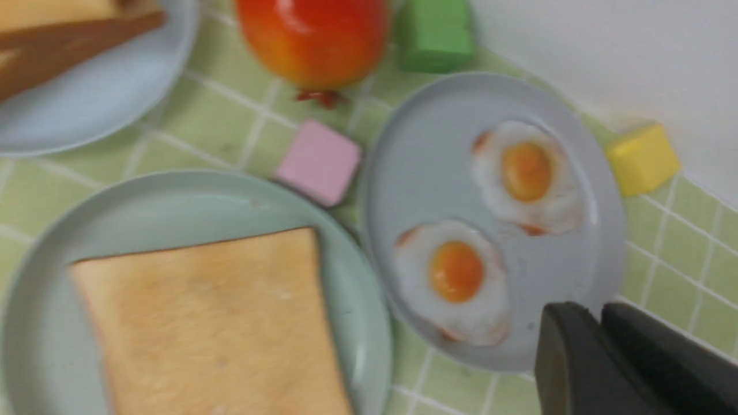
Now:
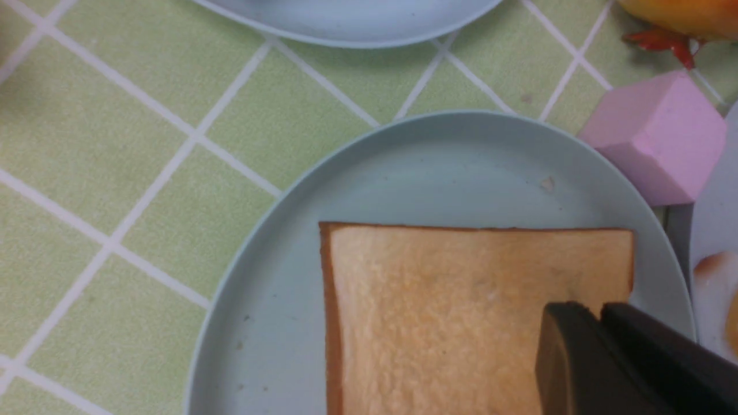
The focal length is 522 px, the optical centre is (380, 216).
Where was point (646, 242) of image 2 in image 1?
[330, 237]
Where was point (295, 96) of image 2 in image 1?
[47, 187]
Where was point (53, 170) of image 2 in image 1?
out of view
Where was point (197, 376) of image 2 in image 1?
out of view
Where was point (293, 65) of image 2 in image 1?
[43, 167]
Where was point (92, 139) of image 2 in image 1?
out of view
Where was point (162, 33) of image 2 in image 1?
out of view
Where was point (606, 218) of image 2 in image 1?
[301, 225]
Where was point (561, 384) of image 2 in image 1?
on the gripper
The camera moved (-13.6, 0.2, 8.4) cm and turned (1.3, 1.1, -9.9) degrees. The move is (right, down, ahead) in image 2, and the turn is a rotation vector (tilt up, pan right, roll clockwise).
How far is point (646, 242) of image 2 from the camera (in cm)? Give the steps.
Same point in image 1: (330, 237)
Lens distortion: small
Corrected for the turn = (330, 237) rotated by (-1.3, -1.1, 9.9) degrees = (316, 239)
Shift in x = 316 - 646 = -330 px
Pixels from centre = 316 - 380 = -64 px
Depth = (focal length * move right - pixels from centre * move ahead) / shift = (522 * (-13.6) - (-64) * 8.4) / (-330) = (-7099.2 - (-537.6)) / (-330) = -6561.6 / (-330) = 19.9 cm
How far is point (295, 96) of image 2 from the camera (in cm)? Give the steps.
Same point in image 1: (47, 187)
Lens distortion: small
Corrected for the turn = (47, 187) rotated by (-1.3, -1.1, 9.9) degrees = (43, 140)
Shift in x = 43 - 295 = -252 px
Pixels from centre = 43 - 380 = -337 px
Depth = (focal length * move right - pixels from centre * move ahead) / shift = (522 * (-13.6) - (-337) * 8.4) / (-252) = (-7099.2 - (-2830.8)) / (-252) = -4268.4 / (-252) = 16.9 cm
